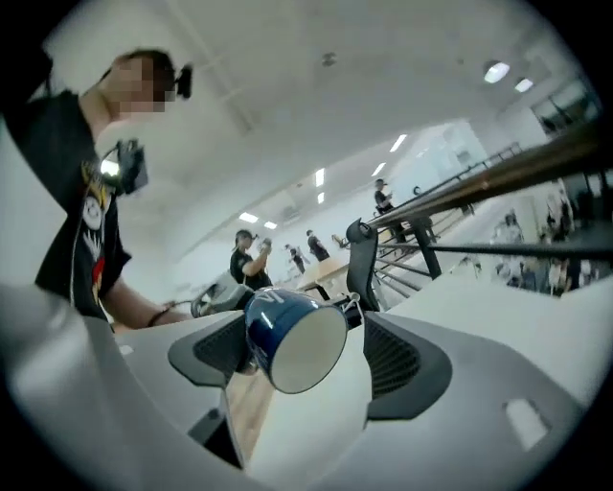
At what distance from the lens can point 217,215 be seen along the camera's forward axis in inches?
94.17

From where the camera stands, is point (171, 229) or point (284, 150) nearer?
point (284, 150)

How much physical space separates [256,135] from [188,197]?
179.7 cm

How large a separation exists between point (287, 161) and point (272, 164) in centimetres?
26.0

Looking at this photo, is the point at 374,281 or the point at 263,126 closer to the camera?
the point at 374,281

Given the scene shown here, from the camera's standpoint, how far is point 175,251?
256.0 cm

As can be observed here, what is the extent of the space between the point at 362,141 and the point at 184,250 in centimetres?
402.4

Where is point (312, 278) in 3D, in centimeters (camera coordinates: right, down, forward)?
(6.8, 37.6, 152.1)

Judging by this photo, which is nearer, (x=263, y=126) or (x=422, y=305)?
(x=422, y=305)

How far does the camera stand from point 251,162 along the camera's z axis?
2203 mm

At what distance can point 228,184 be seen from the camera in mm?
2291

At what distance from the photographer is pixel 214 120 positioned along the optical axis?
1641mm

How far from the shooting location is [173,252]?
2.570 metres

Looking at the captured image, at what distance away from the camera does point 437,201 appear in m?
0.407

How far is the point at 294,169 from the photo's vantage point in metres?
2.194

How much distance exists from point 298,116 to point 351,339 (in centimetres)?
296.6

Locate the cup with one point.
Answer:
(288, 336)

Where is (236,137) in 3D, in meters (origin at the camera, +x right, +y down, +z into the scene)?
(-1.279, -1.930, 2.137)
